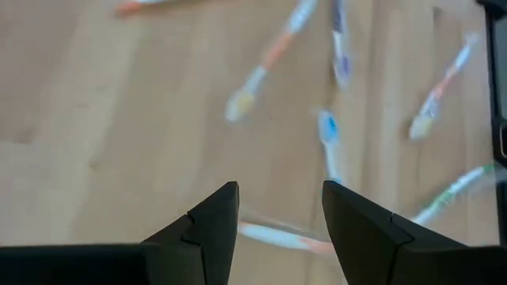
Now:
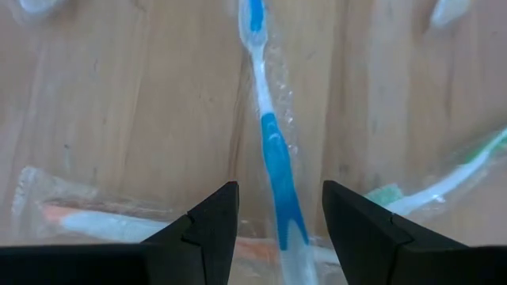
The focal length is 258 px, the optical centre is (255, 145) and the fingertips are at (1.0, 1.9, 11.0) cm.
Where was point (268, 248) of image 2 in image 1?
[330, 247]
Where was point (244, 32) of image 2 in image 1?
[323, 135]
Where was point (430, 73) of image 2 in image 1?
[409, 163]
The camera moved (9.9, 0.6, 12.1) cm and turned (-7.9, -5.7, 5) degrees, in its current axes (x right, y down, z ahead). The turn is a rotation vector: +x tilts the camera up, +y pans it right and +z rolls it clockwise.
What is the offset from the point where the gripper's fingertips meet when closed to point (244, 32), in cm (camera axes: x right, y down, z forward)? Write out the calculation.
Same point in image 1: (323, 135)
Lens distortion: small
Without the rotation = (323, 135) rotated by (7.9, 5.7, -5) degrees = (350, 91)
Shift in x = 350 - 244 = 106 px
Pixels from centre = 350 - 255 = 95 px
Depth = (focal length × move right - pixels from centre × move ahead) / shift = (258 × 9.9 - 95 × 12.1) / 106 = (2554.2 - 1149.5) / 106 = 1404.7 / 106 = 13.3 cm
Right of the camera = (x - centre x) × depth / focal length = (244 - 255) × 13.3 / 258 = -0.6 cm
Down from the camera = (y - centre y) × depth / focal length = (32 - 145) × 13.3 / 258 = -5.8 cm
Offset = (right, down, depth) - fingertips = (-0.6, -5.8, 13.3) - (1.0, 1.9, 11.0) = (-1.6, -7.7, 2.3) cm
Would closing now pinch that exact spot? no
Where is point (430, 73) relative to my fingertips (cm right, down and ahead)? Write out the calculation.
Same point in image 1: (409, 163)
Lens distortion: small
Without the rotation = (409, 163) rotated by (7.9, 5.7, -5) degrees = (446, 112)
Shift in y = 112 - 73 = 39 px
Pixels from centre = 112 - 145 = -33 px
Depth = (focal length × move down - pixels from centre × move ahead) / shift = (258 × 0.6 - (-33) × 12.1) / 39 = (154.8 - (-399.3)) / 39 = 554.1 / 39 = 14.2 cm
Right of the camera ≈ 9.8 cm
Down from the camera ≈ -4.0 cm
Offset = (right, down, depth) - fingertips = (9.8, -4.0, 14.2) - (1.0, 1.9, 11.0) = (8.8, -5.9, 3.2) cm
Would closing now pinch that exact spot? no
